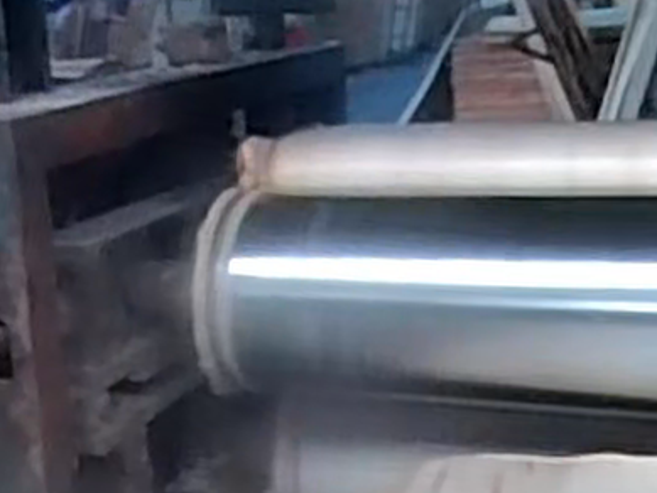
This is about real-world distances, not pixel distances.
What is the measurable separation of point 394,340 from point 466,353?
69mm

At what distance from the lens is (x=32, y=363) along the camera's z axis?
1.23 metres

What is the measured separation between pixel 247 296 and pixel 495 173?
277mm

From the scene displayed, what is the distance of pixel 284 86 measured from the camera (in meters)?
2.01

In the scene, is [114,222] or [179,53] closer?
[114,222]

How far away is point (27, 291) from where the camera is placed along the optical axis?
1.22m

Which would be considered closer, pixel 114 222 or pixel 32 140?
pixel 32 140

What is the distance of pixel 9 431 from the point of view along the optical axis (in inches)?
48.64

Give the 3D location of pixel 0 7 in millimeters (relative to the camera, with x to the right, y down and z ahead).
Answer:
(-338, -248, 1324)

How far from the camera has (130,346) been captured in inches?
56.91

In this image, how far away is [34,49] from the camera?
143.7 centimetres

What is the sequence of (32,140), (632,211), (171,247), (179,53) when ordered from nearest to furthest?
(32,140), (632,211), (171,247), (179,53)

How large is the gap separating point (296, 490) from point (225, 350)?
260mm

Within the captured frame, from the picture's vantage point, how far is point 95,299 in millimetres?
1355

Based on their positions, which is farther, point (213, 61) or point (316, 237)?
point (213, 61)

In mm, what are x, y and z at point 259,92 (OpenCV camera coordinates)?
(-108, -239, 2025)

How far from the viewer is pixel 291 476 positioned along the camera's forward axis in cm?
152.0

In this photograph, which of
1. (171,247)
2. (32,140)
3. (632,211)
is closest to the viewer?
(32,140)

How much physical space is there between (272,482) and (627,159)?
1.844 ft

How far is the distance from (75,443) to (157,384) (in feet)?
0.70

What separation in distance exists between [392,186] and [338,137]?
0.330ft

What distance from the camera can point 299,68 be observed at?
200.2cm

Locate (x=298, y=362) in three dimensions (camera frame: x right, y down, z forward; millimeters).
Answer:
(-31, 116, 1310)
